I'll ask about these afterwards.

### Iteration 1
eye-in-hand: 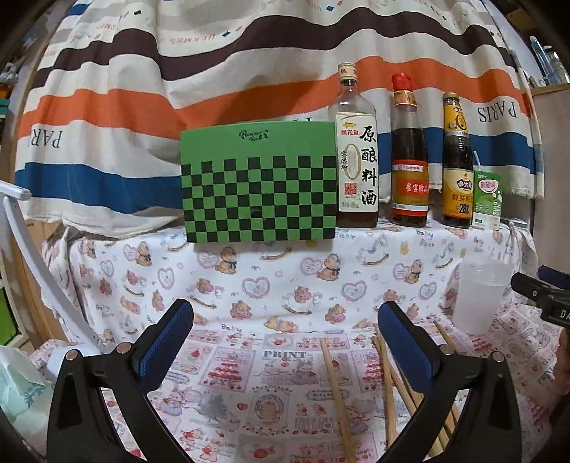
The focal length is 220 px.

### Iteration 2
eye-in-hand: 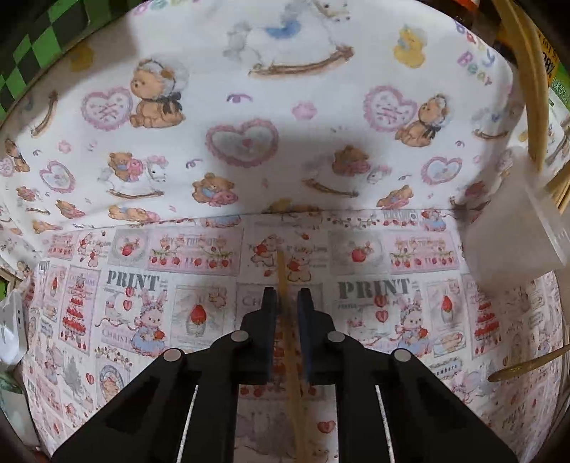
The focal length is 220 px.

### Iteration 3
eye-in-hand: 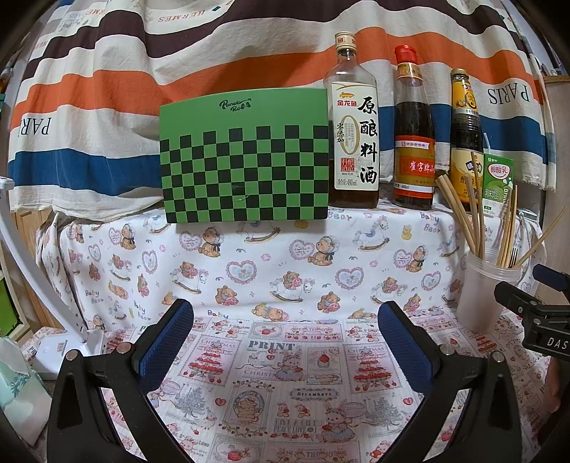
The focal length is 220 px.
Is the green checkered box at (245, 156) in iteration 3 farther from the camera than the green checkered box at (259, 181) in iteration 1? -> no
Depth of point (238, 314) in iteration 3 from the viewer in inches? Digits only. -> 10.9
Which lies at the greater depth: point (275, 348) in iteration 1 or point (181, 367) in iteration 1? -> point (275, 348) in iteration 1
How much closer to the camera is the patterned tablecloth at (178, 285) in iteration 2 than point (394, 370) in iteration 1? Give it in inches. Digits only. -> 2.6
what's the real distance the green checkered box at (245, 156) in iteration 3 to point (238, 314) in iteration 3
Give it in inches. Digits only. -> 7.8
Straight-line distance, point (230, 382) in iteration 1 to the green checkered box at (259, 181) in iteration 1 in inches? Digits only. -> 8.8
